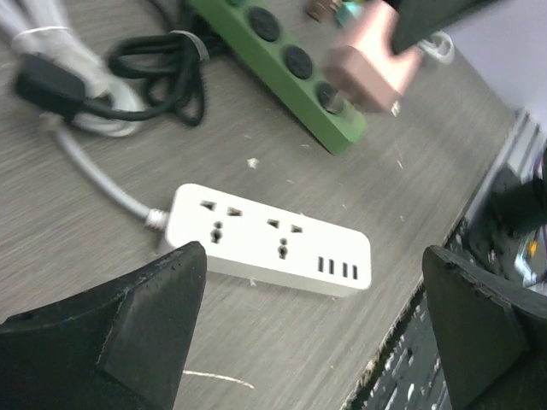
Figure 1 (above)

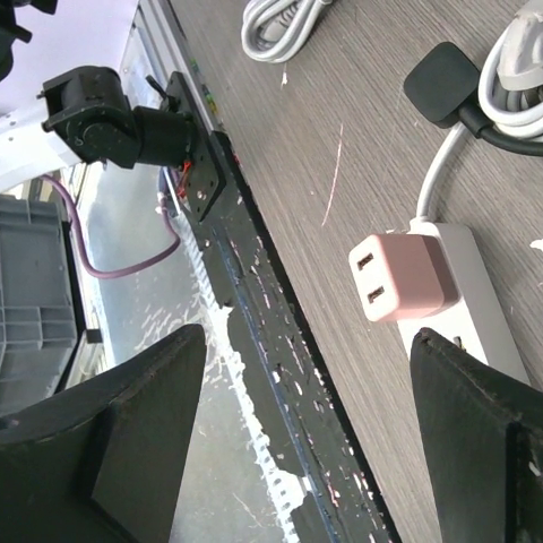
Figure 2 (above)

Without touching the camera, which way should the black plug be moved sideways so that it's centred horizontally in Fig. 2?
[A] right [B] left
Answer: B
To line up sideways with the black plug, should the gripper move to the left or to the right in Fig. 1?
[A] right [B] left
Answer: B
